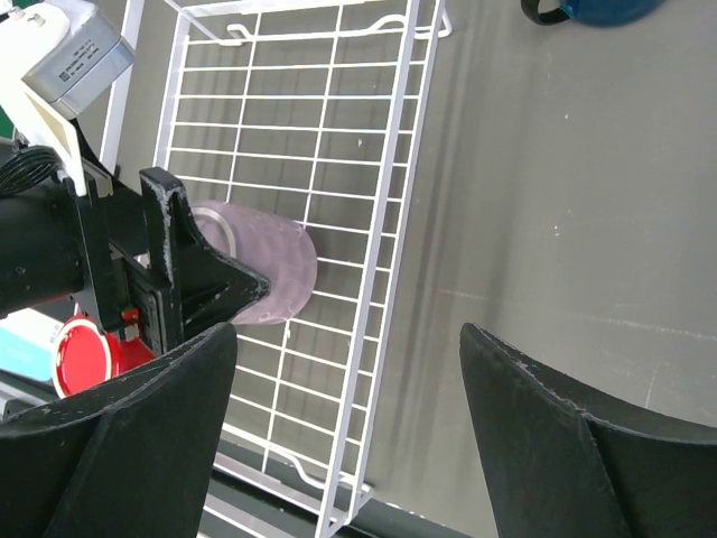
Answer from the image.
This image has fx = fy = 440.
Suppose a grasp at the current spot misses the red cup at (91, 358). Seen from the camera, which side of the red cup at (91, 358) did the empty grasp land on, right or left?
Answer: Right
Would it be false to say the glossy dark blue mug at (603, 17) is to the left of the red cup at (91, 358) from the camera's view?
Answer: Yes
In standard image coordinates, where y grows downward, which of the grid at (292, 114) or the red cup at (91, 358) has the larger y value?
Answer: The red cup
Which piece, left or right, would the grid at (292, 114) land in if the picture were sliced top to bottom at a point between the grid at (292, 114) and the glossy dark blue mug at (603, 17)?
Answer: Left
